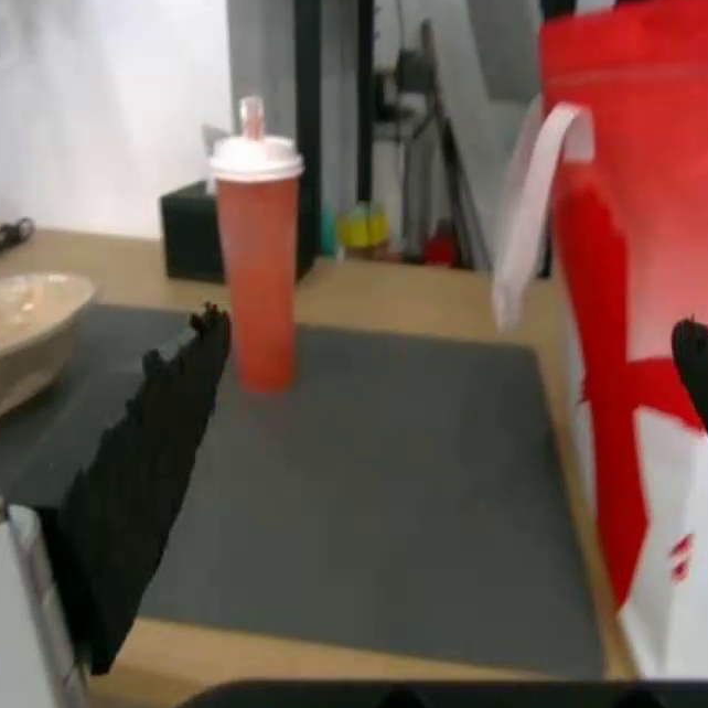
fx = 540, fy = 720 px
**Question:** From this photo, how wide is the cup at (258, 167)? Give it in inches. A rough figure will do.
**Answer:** Best guess: 3 in.

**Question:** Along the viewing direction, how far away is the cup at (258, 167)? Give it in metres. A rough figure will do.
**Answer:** Maybe 0.48 m.

